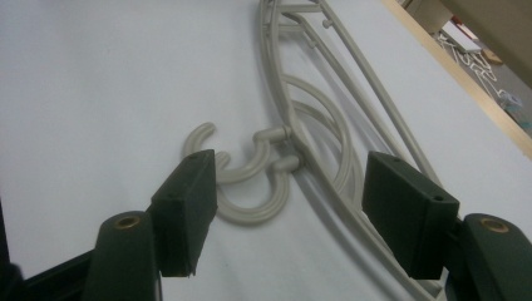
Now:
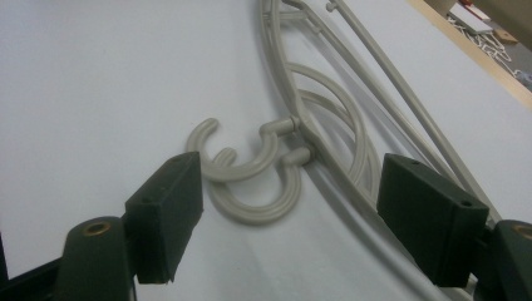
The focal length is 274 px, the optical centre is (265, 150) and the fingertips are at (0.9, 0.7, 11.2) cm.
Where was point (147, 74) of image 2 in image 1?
[149, 76]
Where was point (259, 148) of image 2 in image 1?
[252, 154]
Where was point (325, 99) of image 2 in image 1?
[316, 111]
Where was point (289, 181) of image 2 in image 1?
[278, 186]
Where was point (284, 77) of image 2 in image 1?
[279, 87]
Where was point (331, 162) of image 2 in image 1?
[318, 170]
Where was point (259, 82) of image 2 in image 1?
[255, 90]
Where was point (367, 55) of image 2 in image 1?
[358, 71]
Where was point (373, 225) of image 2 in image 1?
[352, 230]
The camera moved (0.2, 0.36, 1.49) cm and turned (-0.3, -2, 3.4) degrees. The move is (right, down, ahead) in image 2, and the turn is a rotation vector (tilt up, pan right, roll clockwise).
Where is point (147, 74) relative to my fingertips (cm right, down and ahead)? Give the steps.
In image 1: (149, 76)
Lens distortion: small
Corrected for the turn = (149, 76) rotated by (0.3, 2, -3.4) degrees = (156, 82)
Shift in x = 156 - 147 = 9 px, too small to triangulate
Estimated depth ≈ 22.4 cm
Right of the camera = (x - centre x) · depth / focal length = (147 - 265) · 22.4 / 274 = -9.6 cm
Down from the camera = (y - centre y) · depth / focal length = (74 - 150) · 22.4 / 274 = -6.2 cm
Offset = (right, down, depth) - fingertips = (-9.6, -6.2, 22.4) - (0.9, 0.7, 11.2) = (-10.5, -6.9, 11.2) cm
Between the fingers? no
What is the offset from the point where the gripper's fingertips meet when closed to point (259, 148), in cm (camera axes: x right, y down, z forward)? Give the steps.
In image 1: (252, 154)
Lens distortion: small
Corrected for the turn = (252, 154) rotated by (0.3, 2, -3.4) degrees = (262, 153)
Shift in y = 153 - 148 = 5 px, too small to triangulate
Estimated depth ≈ 21.2 cm
Right of the camera = (x - centre x) · depth / focal length = (259 - 265) · 21.2 / 274 = -0.5 cm
Down from the camera = (y - centre y) · depth / focal length = (148 - 150) · 21.2 / 274 = -0.2 cm
Offset = (right, down, depth) - fingertips = (-0.5, -0.2, 21.2) - (0.9, 0.7, 11.2) = (-1.4, -0.9, 10.0) cm
Between the fingers? no
